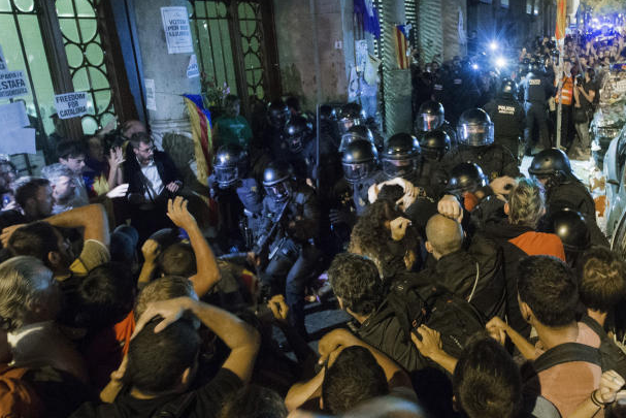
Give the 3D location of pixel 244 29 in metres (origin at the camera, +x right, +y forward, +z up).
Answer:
(-1.40, 10.21, 3.66)

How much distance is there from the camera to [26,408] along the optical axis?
2025mm

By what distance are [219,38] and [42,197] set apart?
6.13 meters

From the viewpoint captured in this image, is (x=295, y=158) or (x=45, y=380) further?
(x=295, y=158)

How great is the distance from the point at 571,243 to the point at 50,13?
6604mm

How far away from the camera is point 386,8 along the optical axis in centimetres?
1423

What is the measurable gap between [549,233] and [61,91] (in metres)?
6.18

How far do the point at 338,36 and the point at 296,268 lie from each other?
700 centimetres

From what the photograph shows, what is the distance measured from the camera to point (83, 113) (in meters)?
6.39

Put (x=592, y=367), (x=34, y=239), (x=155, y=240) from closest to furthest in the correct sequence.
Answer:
(x=592, y=367)
(x=34, y=239)
(x=155, y=240)

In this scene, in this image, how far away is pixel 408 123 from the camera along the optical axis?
45.6 ft

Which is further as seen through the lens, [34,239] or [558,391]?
[34,239]

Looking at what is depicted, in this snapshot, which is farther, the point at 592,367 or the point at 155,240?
the point at 155,240

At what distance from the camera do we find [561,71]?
29.8 feet

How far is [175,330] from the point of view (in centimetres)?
208

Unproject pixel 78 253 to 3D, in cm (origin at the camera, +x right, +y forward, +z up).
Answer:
(-182, 380, -35)

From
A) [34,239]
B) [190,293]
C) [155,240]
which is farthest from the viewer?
[155,240]

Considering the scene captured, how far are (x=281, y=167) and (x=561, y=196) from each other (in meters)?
2.65

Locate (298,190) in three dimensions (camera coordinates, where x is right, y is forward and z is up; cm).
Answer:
(-16, 514, 19)

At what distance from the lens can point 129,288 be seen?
2928mm

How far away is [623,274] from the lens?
2719 millimetres

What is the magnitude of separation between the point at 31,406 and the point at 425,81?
43.6 feet

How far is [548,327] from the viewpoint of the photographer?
2.41 metres
